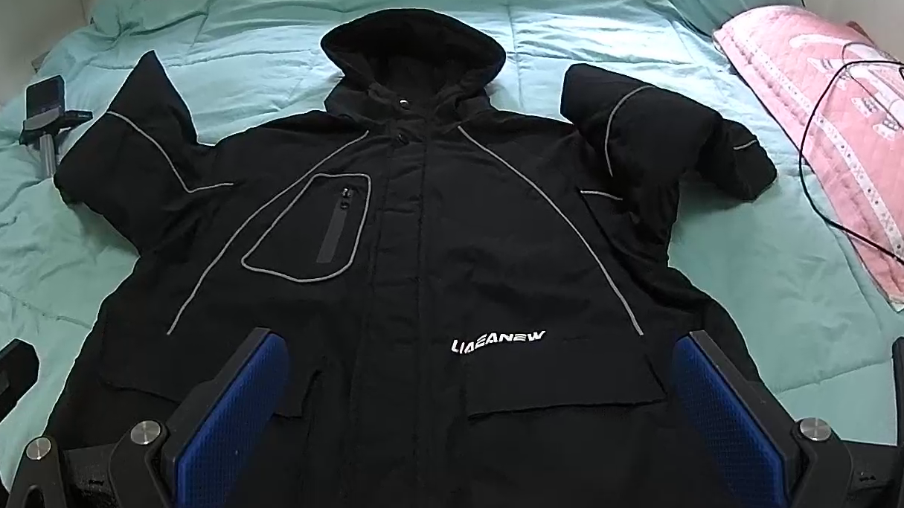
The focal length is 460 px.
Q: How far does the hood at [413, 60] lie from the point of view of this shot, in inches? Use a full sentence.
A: The hood at [413, 60] appears at a camera distance of 25.3 inches.
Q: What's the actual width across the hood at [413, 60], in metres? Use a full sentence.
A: The width across the hood at [413, 60] works out to 0.235 metres.
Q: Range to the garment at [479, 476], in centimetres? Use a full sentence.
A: In this image, the depth of the garment at [479, 476] is roughly 22.6 centimetres.
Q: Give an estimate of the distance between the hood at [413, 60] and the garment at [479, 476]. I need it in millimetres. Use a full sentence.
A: As the crow flies, the hood at [413, 60] to the garment at [479, 476] is 562 millimetres.
